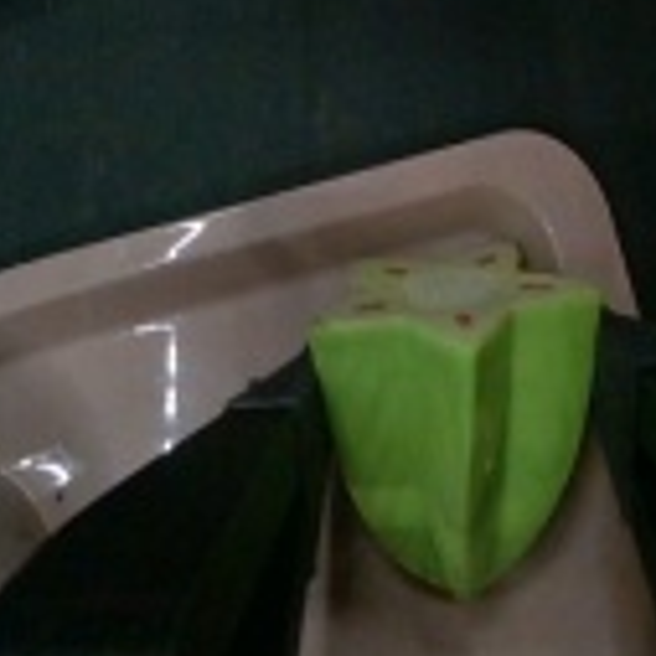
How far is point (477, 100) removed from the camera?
151 mm

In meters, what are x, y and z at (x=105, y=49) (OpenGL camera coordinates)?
(-0.042, 0.040, -0.160)

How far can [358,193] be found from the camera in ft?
0.475

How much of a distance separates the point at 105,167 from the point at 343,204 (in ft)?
0.155

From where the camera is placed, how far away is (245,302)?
0.153m

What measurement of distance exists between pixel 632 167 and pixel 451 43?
0.039 m

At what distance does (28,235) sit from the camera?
16.1cm

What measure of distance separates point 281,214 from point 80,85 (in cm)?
4.6

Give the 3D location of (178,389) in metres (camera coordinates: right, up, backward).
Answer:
(-0.027, -0.008, -0.155)

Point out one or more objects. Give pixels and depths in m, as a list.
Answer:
- pink board [147, 395]: 0.156 m

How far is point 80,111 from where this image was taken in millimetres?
160

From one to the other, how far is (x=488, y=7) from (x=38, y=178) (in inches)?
3.50

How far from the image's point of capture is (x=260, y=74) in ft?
0.511

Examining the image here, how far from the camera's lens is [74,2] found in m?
0.160

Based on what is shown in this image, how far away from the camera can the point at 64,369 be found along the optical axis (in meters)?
0.158
